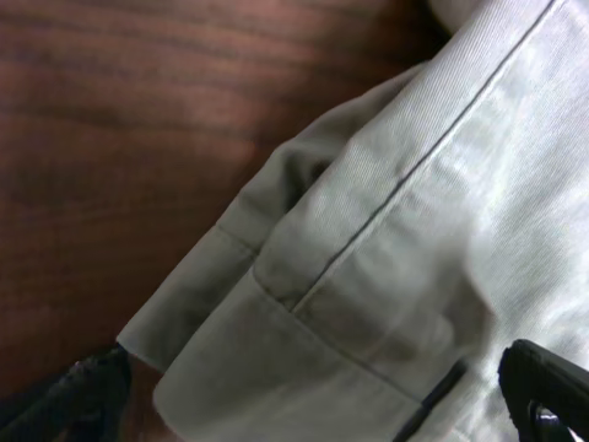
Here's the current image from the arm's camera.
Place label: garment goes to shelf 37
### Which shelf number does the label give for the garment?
The label gives shelf 37.

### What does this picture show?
A piece of light grey fabric with stitched seams lies on a dark brown wood-grain surface, with black gripper fingers at the lower corners.

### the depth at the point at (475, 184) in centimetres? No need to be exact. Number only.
8

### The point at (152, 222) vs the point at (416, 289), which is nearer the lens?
point at (416, 289)

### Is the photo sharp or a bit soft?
The photo is a bit soft, with little fine detail.

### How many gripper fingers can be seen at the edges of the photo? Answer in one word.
Two

